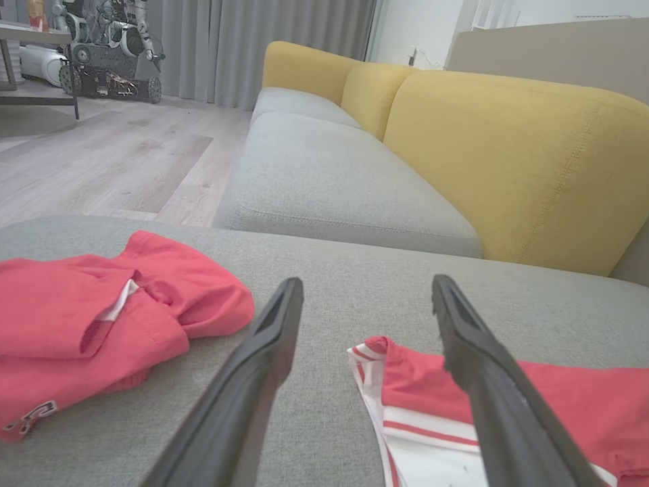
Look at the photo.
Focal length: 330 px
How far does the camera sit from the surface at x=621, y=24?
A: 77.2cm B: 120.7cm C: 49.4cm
A
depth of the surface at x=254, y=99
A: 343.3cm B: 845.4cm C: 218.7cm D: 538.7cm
A
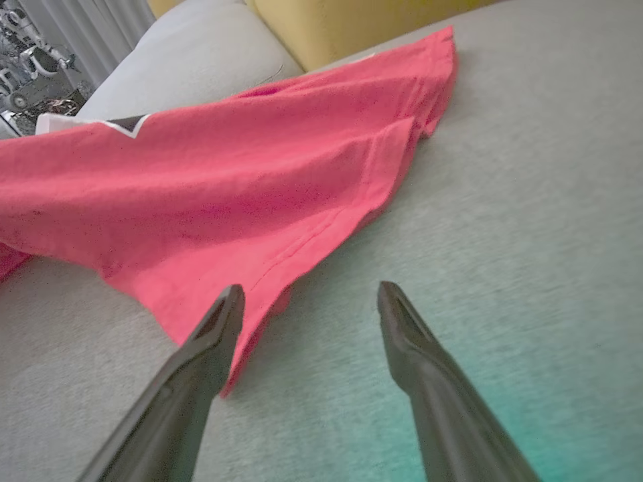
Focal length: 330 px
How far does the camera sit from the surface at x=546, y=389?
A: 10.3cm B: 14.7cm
A
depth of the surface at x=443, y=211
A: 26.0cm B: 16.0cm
B
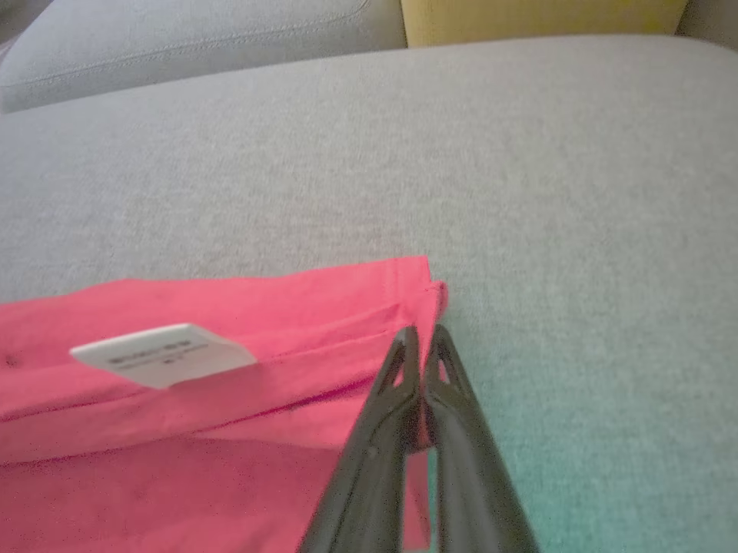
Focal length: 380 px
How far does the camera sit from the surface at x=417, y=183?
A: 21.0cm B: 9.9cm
A
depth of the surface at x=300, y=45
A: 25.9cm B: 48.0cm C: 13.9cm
B
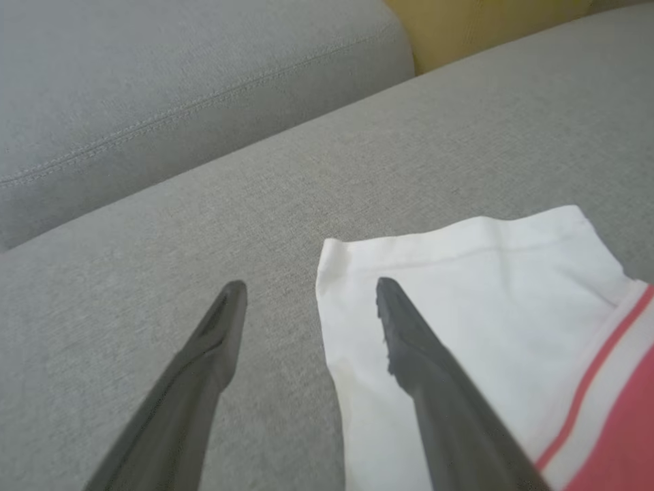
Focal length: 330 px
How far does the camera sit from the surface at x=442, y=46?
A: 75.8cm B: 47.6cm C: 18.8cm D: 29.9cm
B
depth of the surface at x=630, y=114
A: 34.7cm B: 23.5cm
B
